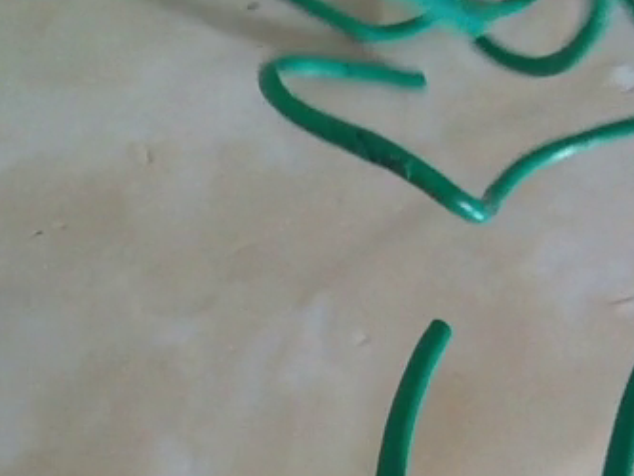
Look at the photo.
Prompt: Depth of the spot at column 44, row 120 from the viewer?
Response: 11.4 centimetres.

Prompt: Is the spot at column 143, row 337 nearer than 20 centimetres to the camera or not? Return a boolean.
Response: True

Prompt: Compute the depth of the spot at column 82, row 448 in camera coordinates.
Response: 10.8 centimetres.

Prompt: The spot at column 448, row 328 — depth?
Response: 12.2 centimetres.

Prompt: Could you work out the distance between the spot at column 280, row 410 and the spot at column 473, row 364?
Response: 3.3 centimetres.

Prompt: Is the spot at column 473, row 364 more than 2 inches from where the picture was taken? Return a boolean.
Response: True

